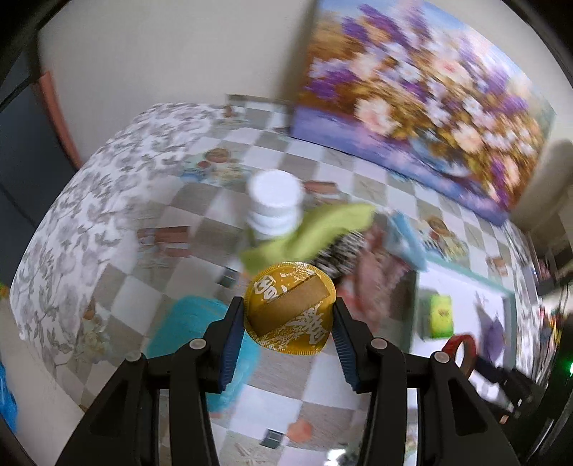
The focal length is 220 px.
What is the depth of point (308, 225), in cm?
23.2
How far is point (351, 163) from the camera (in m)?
0.39
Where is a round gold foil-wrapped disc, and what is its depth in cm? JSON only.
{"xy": [290, 308], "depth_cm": 10.8}
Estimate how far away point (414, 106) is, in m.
0.29
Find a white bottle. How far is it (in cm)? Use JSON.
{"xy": [273, 200], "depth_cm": 19.7}
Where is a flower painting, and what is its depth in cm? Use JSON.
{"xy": [423, 93], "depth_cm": 27.1}
